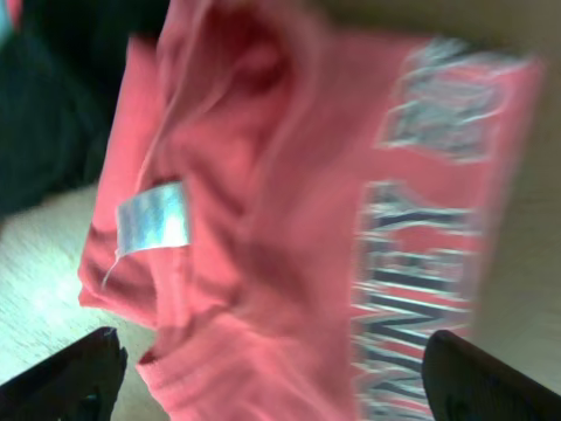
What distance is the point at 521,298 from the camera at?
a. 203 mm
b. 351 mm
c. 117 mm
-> a
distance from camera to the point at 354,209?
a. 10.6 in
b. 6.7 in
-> b
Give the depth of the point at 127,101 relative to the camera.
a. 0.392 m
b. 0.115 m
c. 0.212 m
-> c
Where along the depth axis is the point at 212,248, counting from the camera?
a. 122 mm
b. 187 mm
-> b
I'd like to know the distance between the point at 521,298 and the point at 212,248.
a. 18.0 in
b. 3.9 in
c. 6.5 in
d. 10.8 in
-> c
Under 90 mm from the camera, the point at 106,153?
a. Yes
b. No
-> b
